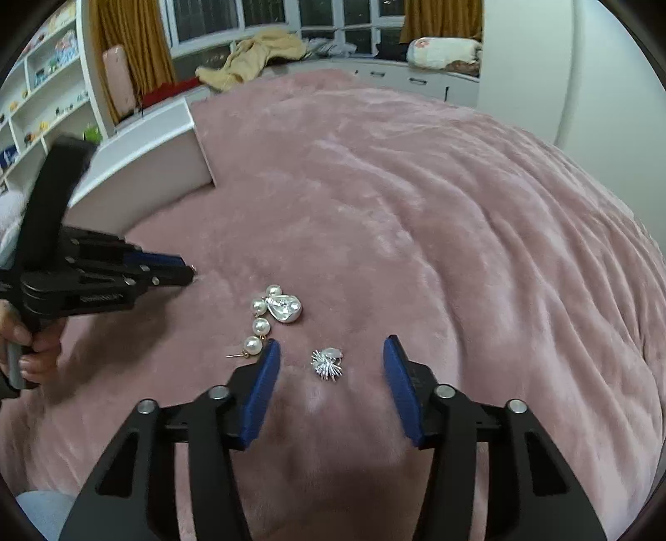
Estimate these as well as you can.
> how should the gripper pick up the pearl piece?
Pinch it gently from the sides with low force so the pearls and thin metal pin don't bend or break.
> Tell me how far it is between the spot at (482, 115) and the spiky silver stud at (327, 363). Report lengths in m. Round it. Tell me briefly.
Best guess: 0.58 m.
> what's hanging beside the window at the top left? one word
Curtain
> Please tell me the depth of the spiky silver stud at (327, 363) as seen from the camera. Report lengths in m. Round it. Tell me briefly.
I'd estimate 0.14 m.
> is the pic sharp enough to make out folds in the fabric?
Yes, the folds and creases in the pink fabric are clear.
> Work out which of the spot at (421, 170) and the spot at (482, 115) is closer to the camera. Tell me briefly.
That's the spot at (421, 170).
